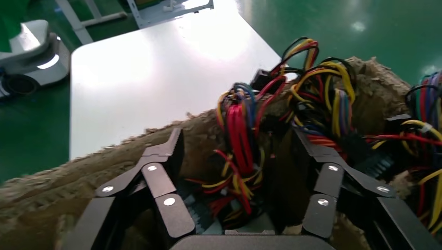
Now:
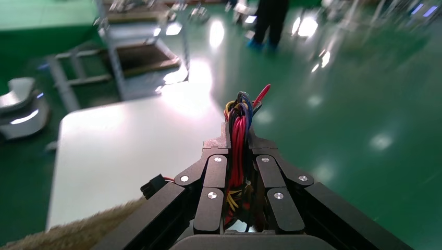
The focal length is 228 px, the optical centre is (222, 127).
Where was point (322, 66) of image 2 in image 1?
out of view
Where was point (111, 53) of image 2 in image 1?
out of view
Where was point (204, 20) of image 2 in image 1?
out of view
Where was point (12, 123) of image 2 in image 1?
[38, 69]
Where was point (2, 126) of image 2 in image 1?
[30, 73]
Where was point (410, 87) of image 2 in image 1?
out of view
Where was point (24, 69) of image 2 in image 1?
[42, 13]
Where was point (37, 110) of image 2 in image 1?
[59, 55]
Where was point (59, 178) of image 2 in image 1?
[76, 118]
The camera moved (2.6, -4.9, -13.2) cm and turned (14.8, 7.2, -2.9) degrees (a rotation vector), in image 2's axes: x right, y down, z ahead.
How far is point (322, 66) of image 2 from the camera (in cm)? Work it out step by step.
Match in image 1: out of view, so can't triangulate
Depth by eye ≈ 267.2 cm
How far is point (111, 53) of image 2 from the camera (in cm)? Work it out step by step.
Match in image 1: out of view, so can't triangulate
Depth by eye ≈ 138.5 cm
